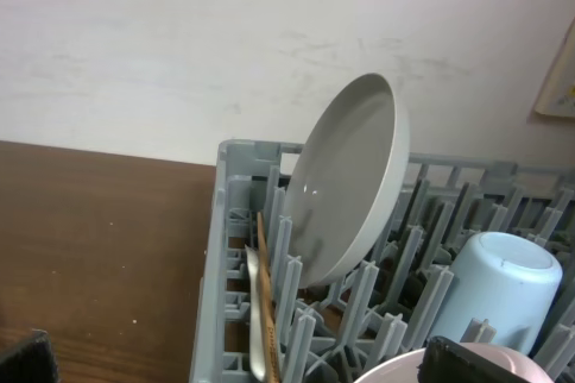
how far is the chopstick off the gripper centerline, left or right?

22 millimetres right

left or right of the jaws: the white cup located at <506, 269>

right

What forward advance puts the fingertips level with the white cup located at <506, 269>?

about 140 millimetres

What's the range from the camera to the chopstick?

about 315 millimetres

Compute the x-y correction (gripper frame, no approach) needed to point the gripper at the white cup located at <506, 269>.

174 millimetres right, 65 millimetres down

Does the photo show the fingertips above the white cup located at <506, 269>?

no

